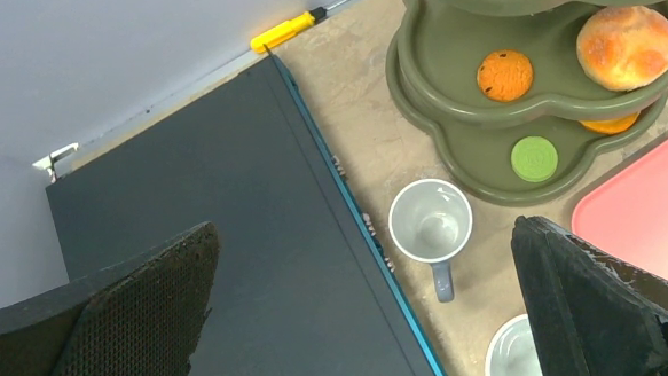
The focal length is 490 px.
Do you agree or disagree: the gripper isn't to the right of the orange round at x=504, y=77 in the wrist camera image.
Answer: agree
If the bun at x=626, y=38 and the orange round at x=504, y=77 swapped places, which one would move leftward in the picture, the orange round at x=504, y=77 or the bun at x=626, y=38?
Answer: the bun
